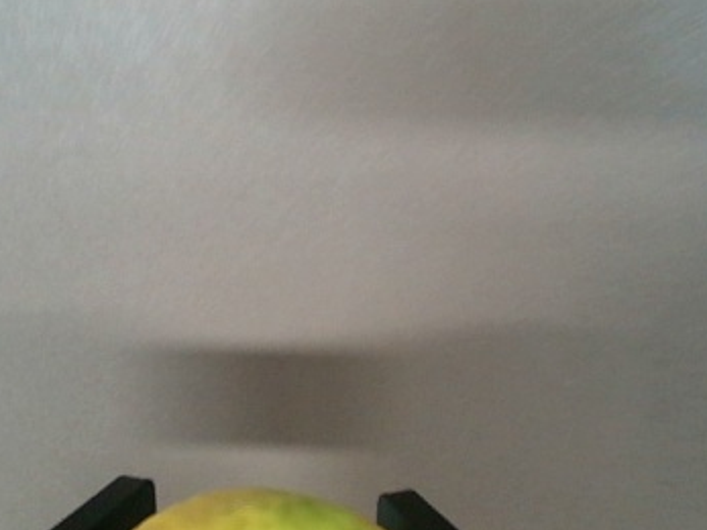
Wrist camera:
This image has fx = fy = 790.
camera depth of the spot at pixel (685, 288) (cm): 19.9
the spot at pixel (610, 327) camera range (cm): 20.2
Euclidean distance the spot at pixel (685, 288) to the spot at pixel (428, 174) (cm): 7.0
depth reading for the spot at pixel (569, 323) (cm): 20.2
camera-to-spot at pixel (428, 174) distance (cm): 19.2
